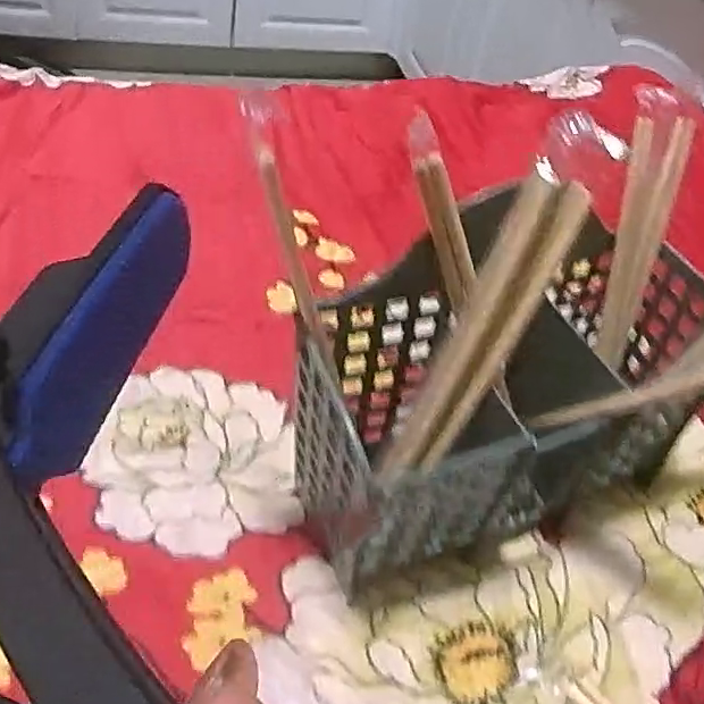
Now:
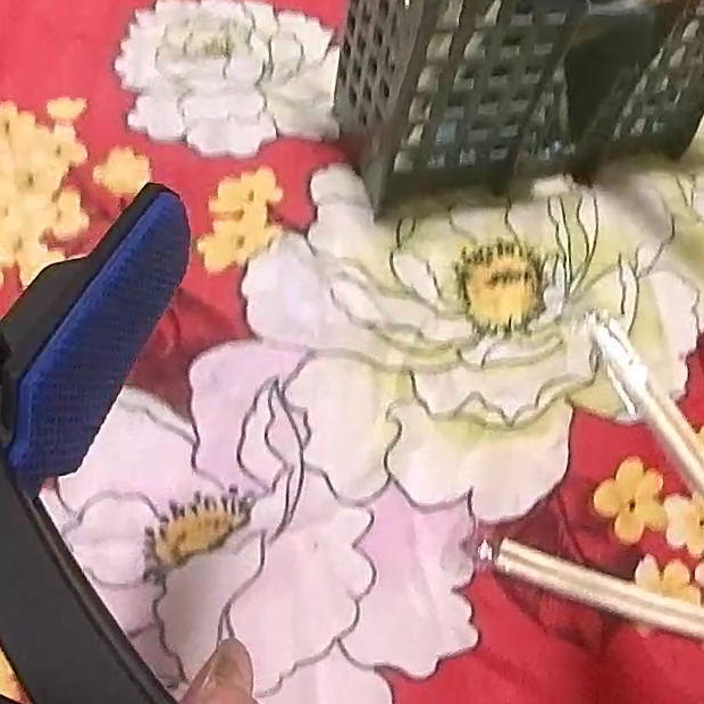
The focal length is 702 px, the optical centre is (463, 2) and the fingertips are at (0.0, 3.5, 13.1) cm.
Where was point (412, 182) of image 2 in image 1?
[380, 574]
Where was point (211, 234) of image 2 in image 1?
[194, 634]
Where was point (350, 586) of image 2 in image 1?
out of view
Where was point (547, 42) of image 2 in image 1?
[499, 476]
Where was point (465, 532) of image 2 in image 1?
out of view
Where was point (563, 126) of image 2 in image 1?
[529, 495]
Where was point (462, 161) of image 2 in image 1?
[428, 552]
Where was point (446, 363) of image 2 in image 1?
out of view
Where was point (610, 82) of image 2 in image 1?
[569, 469]
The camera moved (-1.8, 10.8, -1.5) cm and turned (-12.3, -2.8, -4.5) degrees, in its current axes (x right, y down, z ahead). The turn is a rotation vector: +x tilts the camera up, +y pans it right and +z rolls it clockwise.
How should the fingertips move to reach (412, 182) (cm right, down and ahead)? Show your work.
Same point in image 1: (380, 574)
Lens distortion: too large to triangulate
Depth ~ 27.5 cm
Right of the camera = (x - centre x) * depth / focal length = (412 - 463) * 27.5 / 702 = -2.0 cm
Down from the camera = (y - centre y) * depth / focal length = (182 - 2) * 27.5 / 702 = 7.1 cm
Offset = (right, down, depth) - fingertips = (-2.0, 7.1, 27.5) - (0.0, 3.5, 13.1) = (-2.0, 3.6, 14.4) cm
Between the fingers? no
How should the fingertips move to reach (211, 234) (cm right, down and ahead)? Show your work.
Same point in image 1: (194, 634)
Lens distortion: too large to triangulate
Depth ~ 23.8 cm
Right of the camera ~ -9.3 cm
Down from the camera ~ 8.6 cm
Offset = (right, down, depth) - fingertips = (-9.3, 8.6, 23.8) - (0.0, 3.5, 13.1) = (-9.3, 5.1, 10.7) cm
Between the fingers? no
